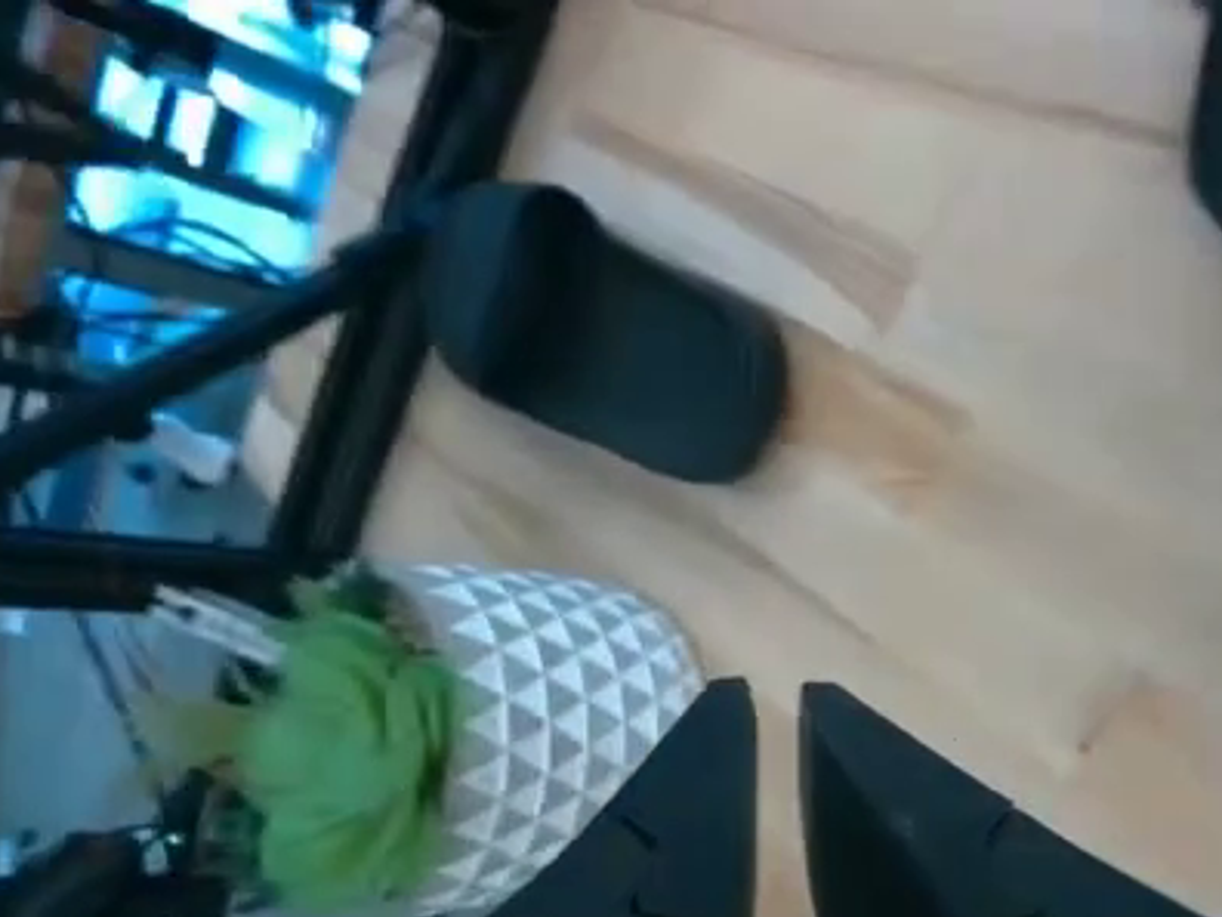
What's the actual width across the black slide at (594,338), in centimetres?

8.8 cm

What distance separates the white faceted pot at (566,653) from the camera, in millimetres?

364 mm

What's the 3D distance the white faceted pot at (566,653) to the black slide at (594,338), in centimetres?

15.7 cm

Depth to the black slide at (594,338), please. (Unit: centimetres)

45.0 cm

